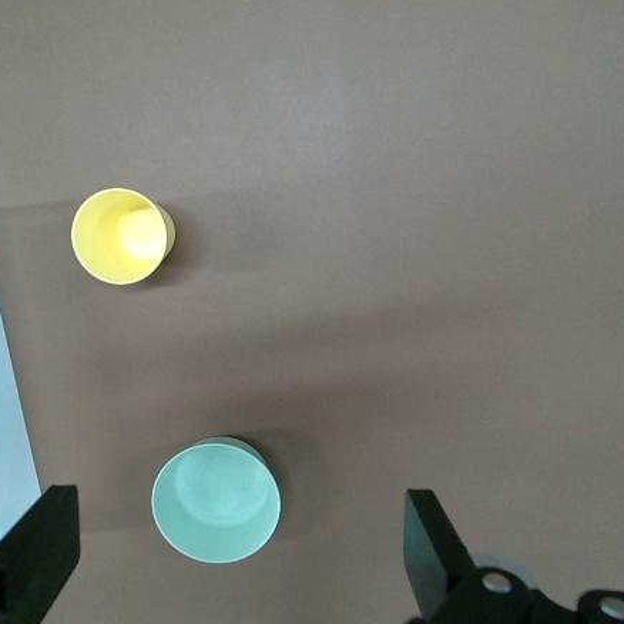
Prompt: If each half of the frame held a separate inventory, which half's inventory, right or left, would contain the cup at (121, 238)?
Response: left

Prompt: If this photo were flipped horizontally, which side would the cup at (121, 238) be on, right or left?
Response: right

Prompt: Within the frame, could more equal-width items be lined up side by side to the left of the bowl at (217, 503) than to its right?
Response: no

